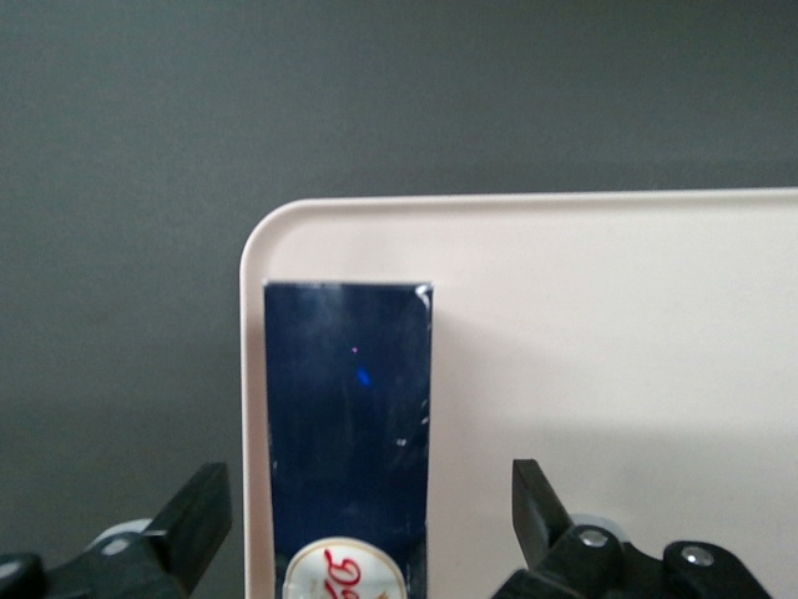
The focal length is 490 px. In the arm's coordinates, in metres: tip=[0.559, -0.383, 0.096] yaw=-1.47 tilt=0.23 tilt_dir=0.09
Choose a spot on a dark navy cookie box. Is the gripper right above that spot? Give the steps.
Dark navy cookie box: at (348, 423)
Spot straight below the gripper: (368, 452)
Gap right in the image ≈ -0.007 m
Gap up in the image ≈ 0.011 m
Image right, in the arm's axes = (cos(yaw), sin(yaw)) = (cos(-1.47), sin(-1.47)) = (0.101, -0.995)
Image up, in the arm's axes = (-sin(yaw), cos(yaw)) = (0.995, 0.101)
Move = gap right * image right + gap up * image up = -0.007 * (0.101, -0.995) + 0.011 * (0.995, 0.101) = (0.010, 0.008) m
Goal = tip + move = (0.559, -0.383) + (0.010, 0.008) = (0.569, -0.375) m
Distance to move = sqrt(0.010^2 + 0.008^2) = 0.013 m
Lined up (within 0.02 m)? 0.013 < 0.02, so yes
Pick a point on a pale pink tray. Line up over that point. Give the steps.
Pale pink tray: at (599, 350)
Spot straight below the gripper: (368, 452)
Gap right in the image ≈ 0.113 m
Gap up in the image ≈ 0.033 m
Image right, in the arm's axes = (cos(yaw), sin(yaw)) = (cos(-1.47), sin(-1.47)) = (0.101, -0.995)
Image up, in the arm's axes = (-sin(yaw), cos(yaw)) = (0.995, 0.101)
Move = gap right * image right + gap up * image up = 0.113 * (0.101, -0.995) + 0.033 * (0.995, 0.101) = (0.044, -0.109) m
Goal = tip + move = (0.559, -0.383) + (0.044, -0.109) = (0.603, -0.492) m
Distance to move = sqrt(0.044^2 + (-0.109)^2) = 0.118 m
Lined up before moving (within 0.02 m)? 0.118 >= 0.02, so no
